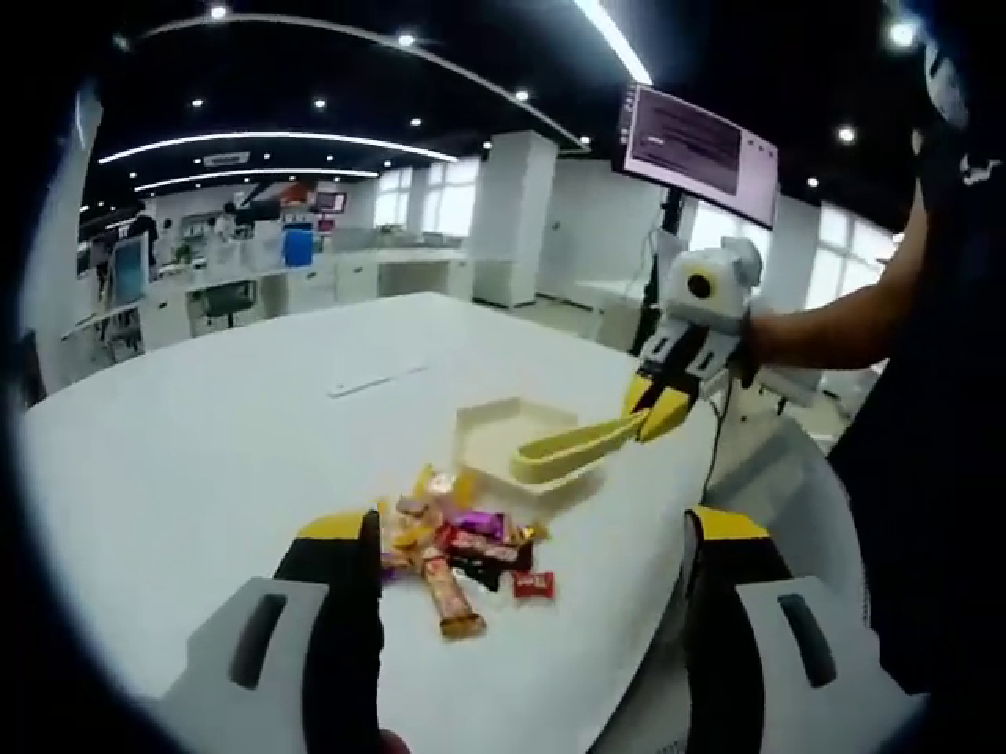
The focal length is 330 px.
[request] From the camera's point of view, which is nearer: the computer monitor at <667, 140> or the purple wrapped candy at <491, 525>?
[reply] The purple wrapped candy.
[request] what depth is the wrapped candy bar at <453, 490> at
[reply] ~34.5 centimeters.
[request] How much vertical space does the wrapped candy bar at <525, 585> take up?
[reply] ~1.6 centimeters.
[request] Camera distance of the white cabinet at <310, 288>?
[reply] ~193.8 centimeters.
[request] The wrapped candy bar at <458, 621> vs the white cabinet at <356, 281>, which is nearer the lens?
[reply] The wrapped candy bar.
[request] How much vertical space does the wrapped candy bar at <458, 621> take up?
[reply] ~1.6 centimeters.
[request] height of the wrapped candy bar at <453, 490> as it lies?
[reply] ~2.9 centimeters.
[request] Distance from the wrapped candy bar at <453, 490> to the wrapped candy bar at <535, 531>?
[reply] ~10.0 centimeters.
